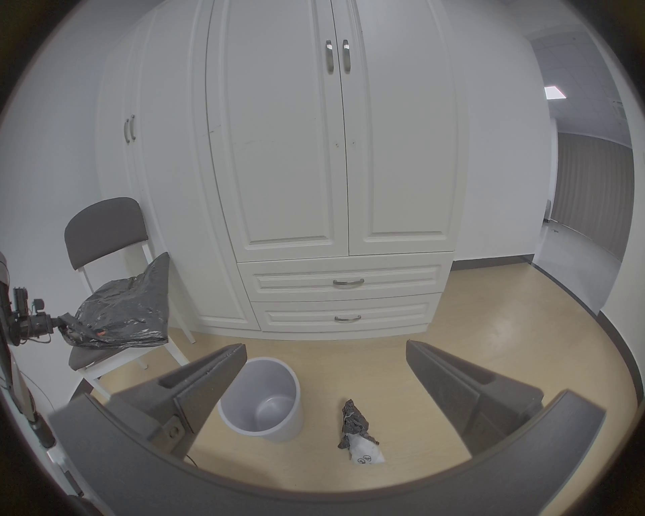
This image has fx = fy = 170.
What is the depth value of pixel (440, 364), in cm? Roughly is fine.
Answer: 6 centimetres.
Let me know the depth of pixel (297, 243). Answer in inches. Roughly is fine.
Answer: 22 inches.
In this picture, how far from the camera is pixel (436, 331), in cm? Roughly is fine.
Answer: 74 centimetres.
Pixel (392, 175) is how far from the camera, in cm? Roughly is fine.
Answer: 45 centimetres.
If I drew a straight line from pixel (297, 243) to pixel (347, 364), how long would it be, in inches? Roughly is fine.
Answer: 21 inches.
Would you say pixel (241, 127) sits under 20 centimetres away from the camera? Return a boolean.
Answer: False
